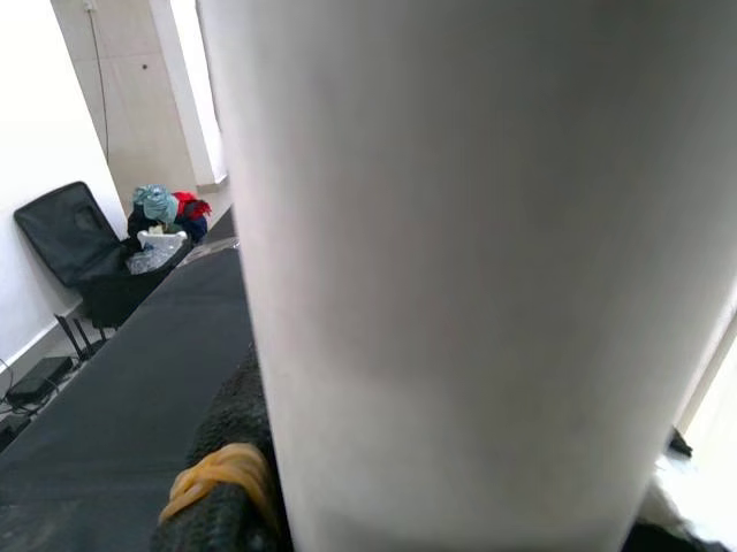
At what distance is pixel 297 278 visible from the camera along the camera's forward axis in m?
0.052

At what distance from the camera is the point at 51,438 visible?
0.983ft

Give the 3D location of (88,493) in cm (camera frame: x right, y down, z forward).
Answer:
(-15.5, 12.5, 25.8)

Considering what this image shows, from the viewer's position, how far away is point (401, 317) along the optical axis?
0.160ft

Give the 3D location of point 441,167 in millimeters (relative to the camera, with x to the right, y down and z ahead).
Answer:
(7, -10, 44)

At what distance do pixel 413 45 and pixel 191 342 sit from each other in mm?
380

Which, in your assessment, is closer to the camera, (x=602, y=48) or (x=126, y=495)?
(x=602, y=48)

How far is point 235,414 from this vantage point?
0.072 meters

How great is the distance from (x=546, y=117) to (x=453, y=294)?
0.019 m

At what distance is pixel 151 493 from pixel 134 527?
19mm

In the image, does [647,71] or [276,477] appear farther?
[276,477]

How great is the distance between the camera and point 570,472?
0.055 m

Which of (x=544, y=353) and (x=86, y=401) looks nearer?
(x=544, y=353)

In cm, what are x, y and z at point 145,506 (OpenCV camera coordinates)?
(-11.8, 12.6, 24.7)

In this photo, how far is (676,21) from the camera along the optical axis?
0.040 meters

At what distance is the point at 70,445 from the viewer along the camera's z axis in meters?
0.292

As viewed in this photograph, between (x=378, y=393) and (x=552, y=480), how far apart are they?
0.078 ft

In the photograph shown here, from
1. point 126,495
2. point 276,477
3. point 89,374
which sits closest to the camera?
point 276,477

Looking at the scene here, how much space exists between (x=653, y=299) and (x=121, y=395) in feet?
1.183

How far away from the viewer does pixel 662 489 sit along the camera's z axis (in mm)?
64

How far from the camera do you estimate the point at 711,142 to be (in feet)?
0.142

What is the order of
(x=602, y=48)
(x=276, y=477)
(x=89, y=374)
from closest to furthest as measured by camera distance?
(x=602, y=48)
(x=276, y=477)
(x=89, y=374)

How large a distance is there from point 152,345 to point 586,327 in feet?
1.295
